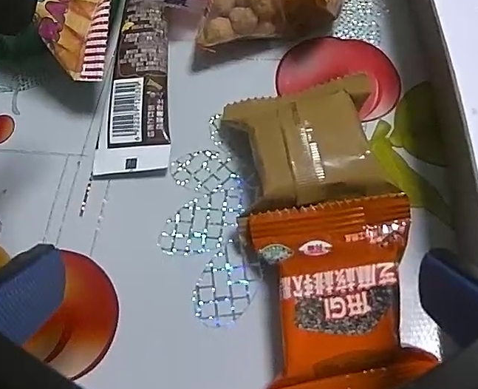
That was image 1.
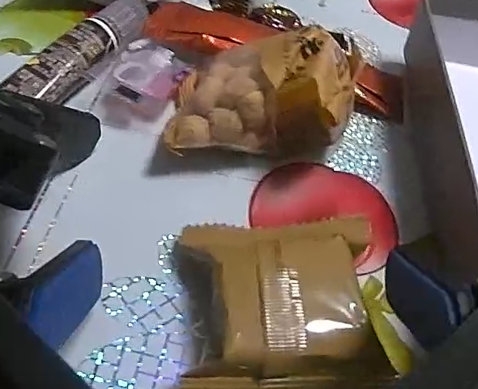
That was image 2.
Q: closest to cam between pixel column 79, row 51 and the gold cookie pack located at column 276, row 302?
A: I'd say the gold cookie pack located at column 276, row 302.
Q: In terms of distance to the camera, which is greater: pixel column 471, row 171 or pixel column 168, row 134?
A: That's pixel column 168, row 134.
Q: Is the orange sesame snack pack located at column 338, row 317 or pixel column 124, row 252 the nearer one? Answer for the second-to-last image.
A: It looks like the orange sesame snack pack located at column 338, row 317 is nearer.
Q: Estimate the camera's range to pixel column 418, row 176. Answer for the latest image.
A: 22 cm, roughly.
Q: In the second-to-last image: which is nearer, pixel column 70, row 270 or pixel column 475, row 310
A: The nearer one is pixel column 475, row 310.
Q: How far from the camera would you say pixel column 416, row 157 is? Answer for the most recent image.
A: Roughly 22 cm.
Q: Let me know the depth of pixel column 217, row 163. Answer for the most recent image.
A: Maybe 21 cm.
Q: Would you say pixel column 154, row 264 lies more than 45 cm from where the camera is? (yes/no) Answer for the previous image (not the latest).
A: no
